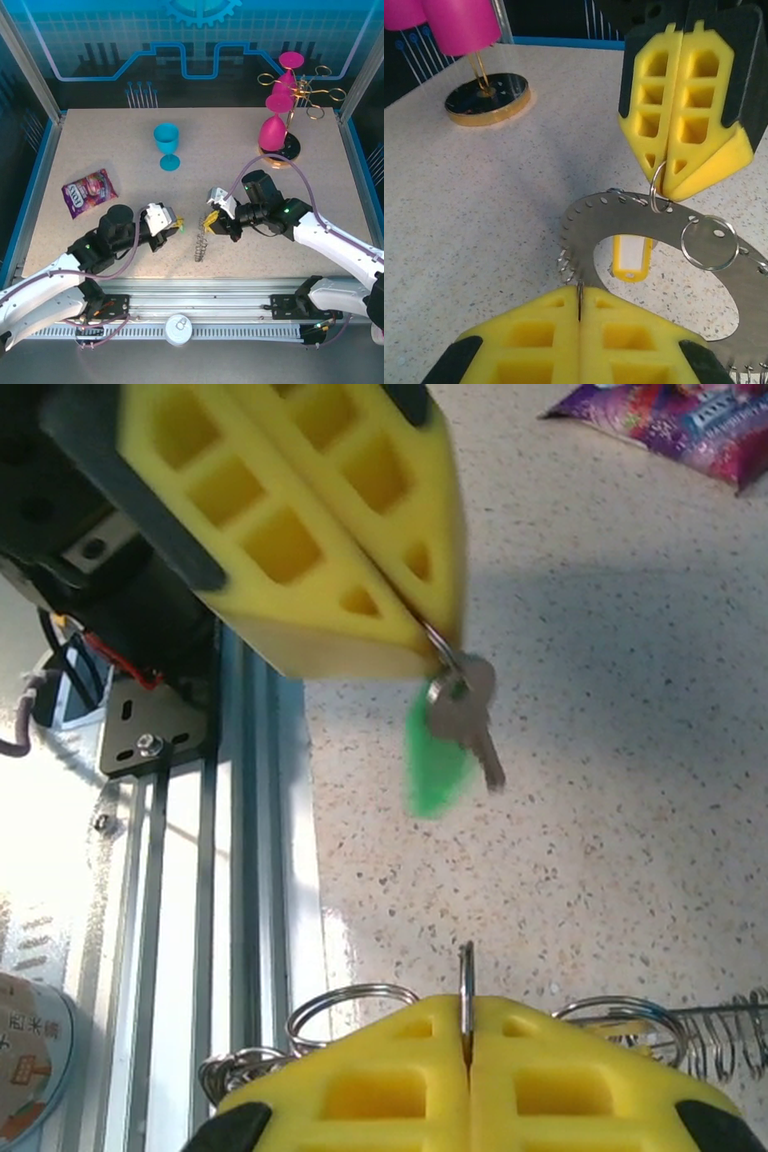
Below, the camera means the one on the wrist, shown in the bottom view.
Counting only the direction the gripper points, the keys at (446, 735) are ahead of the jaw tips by 5.2cm.
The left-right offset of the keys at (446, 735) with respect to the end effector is 0.5cm left.
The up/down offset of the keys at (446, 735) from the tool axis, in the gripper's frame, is 2.5cm up.
